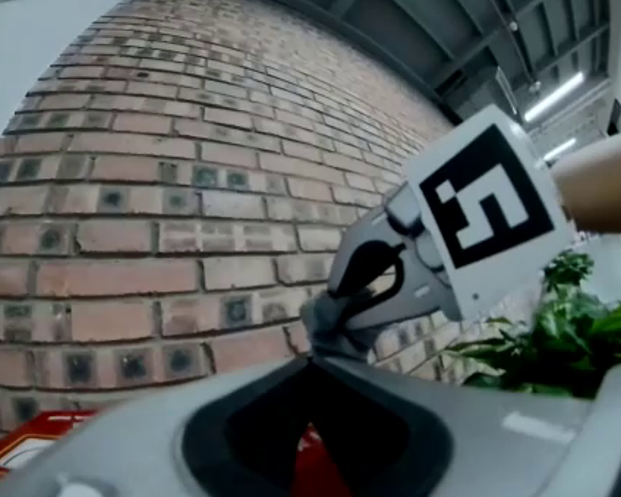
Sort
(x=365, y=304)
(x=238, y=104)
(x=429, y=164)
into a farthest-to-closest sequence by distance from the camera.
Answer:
(x=238, y=104), (x=365, y=304), (x=429, y=164)

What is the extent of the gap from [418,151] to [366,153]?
50.4cm

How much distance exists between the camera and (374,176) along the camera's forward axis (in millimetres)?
666

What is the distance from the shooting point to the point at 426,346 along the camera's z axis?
0.520 metres

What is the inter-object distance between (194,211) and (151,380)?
25.6cm

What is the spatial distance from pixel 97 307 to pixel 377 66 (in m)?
2.100

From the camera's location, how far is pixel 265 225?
1.295ft

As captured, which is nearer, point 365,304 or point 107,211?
point 365,304

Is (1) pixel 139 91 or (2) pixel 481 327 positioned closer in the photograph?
(1) pixel 139 91

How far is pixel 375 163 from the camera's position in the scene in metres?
0.704

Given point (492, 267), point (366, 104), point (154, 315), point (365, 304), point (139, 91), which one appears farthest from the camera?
point (366, 104)

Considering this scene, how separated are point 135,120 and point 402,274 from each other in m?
0.507

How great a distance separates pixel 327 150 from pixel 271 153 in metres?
0.186

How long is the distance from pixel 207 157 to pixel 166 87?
0.774 ft

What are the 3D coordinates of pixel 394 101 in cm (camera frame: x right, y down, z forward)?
(52.8, -90.3, 118.4)

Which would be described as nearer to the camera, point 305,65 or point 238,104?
point 238,104

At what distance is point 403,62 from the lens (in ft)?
5.879

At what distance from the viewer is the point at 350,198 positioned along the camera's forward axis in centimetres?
55.7

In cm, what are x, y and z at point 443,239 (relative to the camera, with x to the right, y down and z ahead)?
(7.0, -0.5, 10.8)

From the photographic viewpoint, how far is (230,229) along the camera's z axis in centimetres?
35.4

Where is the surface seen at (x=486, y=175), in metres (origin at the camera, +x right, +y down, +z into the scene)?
(0.079, -0.033, 0.082)

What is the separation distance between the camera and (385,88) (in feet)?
4.008

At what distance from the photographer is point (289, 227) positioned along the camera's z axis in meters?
0.421
